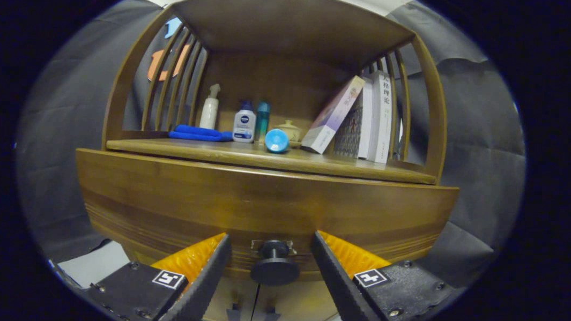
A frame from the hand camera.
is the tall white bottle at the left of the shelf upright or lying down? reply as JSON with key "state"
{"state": "upright"}
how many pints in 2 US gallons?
16 pints
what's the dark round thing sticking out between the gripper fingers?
a knob
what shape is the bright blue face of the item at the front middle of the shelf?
round, like a disc
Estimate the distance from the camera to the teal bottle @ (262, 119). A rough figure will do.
Estimated at 493 mm.
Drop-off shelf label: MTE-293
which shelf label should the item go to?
It should go to shelf MTE-293.
